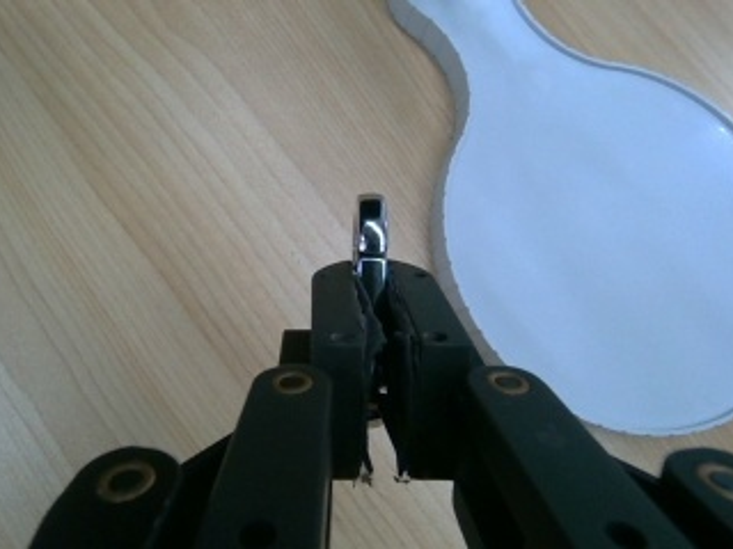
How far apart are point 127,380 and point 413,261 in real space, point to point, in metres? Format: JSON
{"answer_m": 0.126}

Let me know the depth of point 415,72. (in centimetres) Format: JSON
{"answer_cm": 24.0}

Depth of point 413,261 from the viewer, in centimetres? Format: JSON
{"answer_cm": 21.8}

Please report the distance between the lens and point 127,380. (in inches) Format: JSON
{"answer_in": 7.3}

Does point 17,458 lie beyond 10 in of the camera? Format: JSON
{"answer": false}

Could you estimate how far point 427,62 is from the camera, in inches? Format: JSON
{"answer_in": 9.5}

